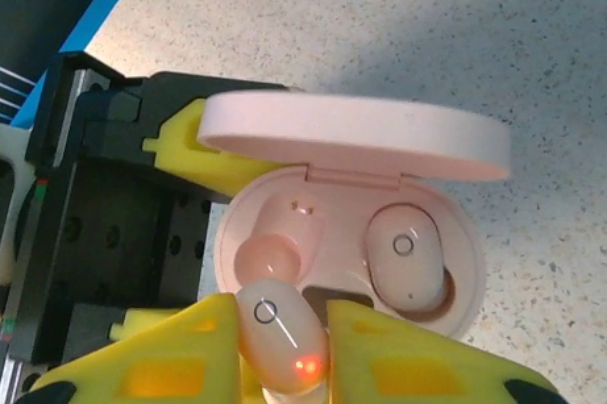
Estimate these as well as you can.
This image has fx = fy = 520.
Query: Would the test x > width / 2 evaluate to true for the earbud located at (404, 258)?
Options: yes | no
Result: yes
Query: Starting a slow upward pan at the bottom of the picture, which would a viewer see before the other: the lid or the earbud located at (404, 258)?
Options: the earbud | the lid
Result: the earbud
